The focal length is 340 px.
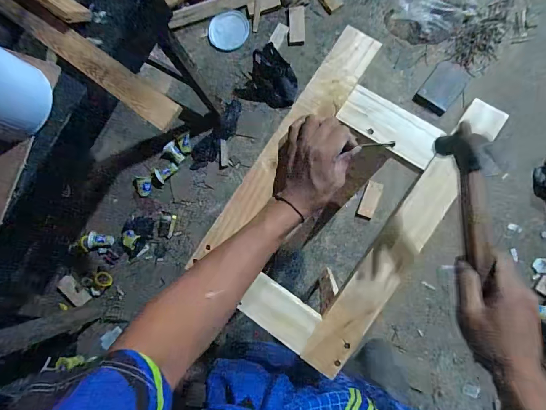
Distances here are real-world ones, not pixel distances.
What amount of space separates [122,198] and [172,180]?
24.5 centimetres

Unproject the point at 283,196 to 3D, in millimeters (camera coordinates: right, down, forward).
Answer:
(14, -11, 440)

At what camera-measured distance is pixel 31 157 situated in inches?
29.95

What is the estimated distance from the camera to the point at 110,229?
154.7cm

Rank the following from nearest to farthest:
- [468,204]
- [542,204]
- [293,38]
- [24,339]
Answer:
[468,204] → [24,339] → [542,204] → [293,38]

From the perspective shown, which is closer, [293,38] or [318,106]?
[318,106]

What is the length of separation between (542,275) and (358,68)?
4.250 feet

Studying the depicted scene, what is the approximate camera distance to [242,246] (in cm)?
39.2

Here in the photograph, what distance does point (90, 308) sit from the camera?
1.506 m

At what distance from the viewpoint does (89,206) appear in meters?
1.560

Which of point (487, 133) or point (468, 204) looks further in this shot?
point (487, 133)

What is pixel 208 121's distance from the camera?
58.40 inches

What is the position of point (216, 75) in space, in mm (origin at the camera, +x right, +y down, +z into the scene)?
(-268, -607, 1576)

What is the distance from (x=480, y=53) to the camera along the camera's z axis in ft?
4.589

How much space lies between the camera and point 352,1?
1476mm

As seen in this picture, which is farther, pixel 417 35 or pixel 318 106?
pixel 417 35

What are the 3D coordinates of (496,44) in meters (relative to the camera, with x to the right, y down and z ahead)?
(0.935, -0.671, 1.405)

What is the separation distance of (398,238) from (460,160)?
0.136m

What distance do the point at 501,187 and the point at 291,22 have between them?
1.116m

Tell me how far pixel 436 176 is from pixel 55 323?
142.2cm

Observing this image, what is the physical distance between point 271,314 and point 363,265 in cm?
14.5

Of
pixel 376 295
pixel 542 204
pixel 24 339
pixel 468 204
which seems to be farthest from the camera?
pixel 542 204

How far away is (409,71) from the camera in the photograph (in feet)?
4.718
